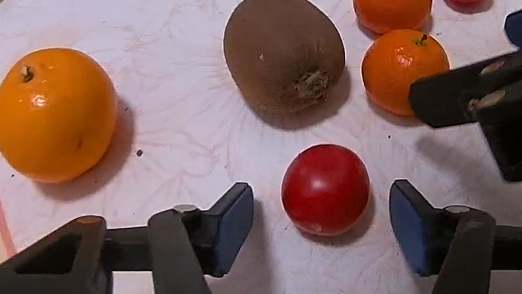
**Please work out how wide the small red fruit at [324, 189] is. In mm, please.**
30 millimeters.

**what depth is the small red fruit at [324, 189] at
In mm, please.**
144 millimeters.

